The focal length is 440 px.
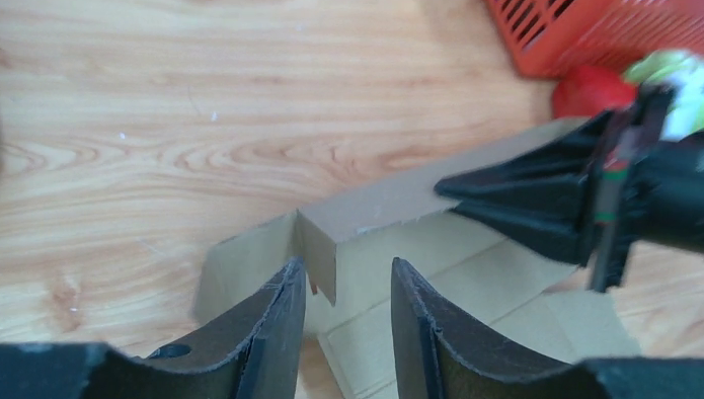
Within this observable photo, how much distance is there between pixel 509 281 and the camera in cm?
34.6

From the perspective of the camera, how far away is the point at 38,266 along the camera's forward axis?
249mm

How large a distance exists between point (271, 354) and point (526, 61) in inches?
17.68

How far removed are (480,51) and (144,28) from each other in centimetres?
32.4

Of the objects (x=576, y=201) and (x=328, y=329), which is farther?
(x=328, y=329)

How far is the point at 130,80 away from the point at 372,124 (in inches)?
7.44

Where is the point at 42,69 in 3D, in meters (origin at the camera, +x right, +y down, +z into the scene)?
(-0.213, -0.090, 0.301)

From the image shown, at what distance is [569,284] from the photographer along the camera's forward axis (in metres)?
0.368

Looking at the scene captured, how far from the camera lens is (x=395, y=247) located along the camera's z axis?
1.069 ft

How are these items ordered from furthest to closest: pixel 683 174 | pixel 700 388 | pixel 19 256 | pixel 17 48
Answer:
pixel 17 48 > pixel 19 256 > pixel 683 174 > pixel 700 388

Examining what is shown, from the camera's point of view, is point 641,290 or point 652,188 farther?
point 641,290

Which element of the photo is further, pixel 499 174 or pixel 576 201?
pixel 499 174

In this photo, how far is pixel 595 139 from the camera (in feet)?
0.815

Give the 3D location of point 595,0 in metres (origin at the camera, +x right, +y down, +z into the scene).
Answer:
(0.205, -0.167, 0.371)

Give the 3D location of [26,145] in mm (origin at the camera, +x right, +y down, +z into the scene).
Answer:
(-207, -34, 277)

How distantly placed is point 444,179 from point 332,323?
0.120 metres

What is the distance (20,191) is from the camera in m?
0.263

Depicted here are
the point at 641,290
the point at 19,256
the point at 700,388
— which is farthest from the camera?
the point at 641,290

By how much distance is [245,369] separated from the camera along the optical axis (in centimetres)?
6.6

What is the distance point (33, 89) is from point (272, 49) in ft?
0.580

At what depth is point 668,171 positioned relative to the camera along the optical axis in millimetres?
205

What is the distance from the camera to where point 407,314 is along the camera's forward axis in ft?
0.345

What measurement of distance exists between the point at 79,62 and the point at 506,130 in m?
0.365
